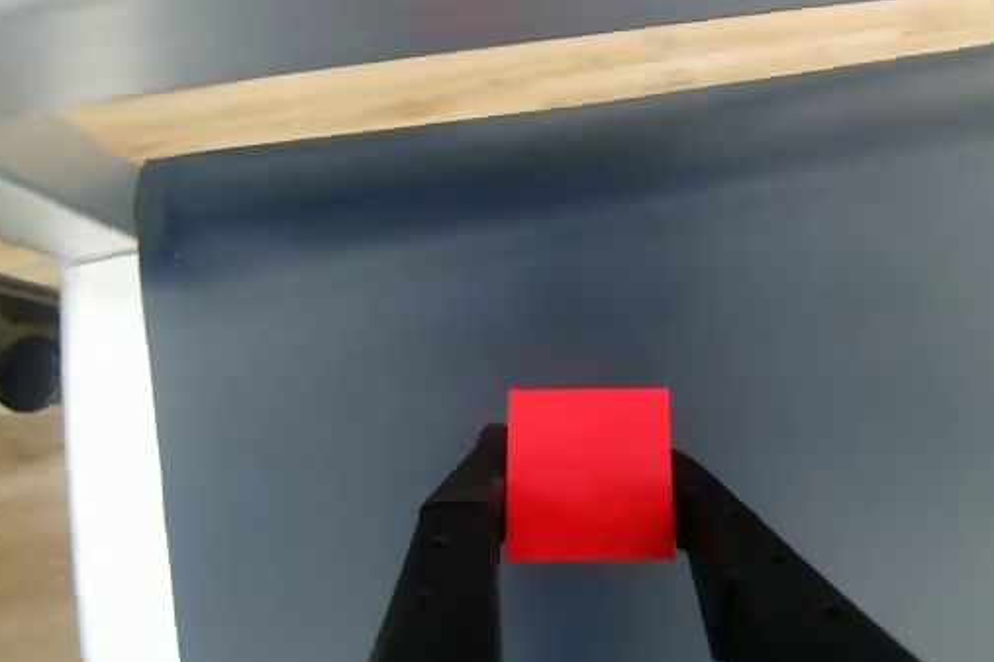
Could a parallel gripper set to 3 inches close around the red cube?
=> Yes.
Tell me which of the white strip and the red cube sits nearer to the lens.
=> The red cube.
